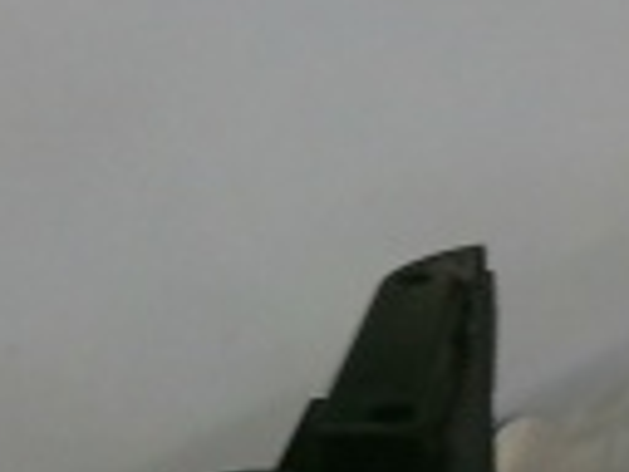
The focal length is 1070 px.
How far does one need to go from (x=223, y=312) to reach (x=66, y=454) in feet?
0.103

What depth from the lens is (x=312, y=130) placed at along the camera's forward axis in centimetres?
19.7

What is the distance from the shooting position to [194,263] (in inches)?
7.23

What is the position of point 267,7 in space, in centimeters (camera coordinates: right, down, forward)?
(-0.8, -4.4, 21.6)

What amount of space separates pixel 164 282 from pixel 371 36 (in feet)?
0.206

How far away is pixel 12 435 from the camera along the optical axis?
0.170 metres

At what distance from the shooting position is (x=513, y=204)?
0.599 ft

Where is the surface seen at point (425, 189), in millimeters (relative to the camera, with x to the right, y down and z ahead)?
(20, -8, 187)

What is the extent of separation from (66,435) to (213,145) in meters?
0.057

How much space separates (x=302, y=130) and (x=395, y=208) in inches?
0.95

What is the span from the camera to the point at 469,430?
0.088 metres

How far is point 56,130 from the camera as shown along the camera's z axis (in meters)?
0.203

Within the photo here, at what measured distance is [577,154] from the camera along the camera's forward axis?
0.187 m

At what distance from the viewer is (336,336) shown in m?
0.173

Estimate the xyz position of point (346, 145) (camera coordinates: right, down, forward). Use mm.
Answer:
(7, -16, 194)

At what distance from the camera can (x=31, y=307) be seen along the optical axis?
183mm
